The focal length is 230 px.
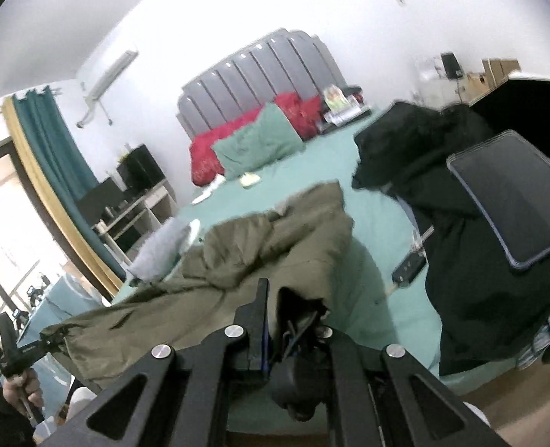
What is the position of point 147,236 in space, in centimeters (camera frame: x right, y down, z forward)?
(-130.0, 12.4, 213.7)

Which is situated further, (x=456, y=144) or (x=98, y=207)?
(x=98, y=207)

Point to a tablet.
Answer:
(517, 195)

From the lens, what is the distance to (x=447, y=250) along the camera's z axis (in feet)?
0.870

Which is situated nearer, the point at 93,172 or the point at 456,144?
the point at 456,144

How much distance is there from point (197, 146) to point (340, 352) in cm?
196.7

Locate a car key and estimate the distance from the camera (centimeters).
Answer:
(409, 271), 32.1 centimeters

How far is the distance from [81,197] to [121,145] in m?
0.792

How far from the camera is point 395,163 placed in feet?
1.546

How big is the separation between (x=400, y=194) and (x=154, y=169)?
87.78 inches

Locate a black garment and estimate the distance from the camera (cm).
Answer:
(468, 222), 25.2 cm

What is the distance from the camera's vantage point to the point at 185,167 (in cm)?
223.8

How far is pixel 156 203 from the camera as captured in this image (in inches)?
81.01

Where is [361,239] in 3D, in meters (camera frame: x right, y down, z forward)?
(0.179, 0.033, 0.460)

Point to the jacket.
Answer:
(240, 260)

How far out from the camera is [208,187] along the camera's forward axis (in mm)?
1722

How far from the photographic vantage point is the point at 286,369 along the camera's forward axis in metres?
0.062

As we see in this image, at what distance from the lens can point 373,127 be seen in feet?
2.242

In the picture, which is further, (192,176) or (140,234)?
(140,234)

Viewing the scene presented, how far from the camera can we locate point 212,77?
5.703ft

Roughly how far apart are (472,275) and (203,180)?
180.0 cm
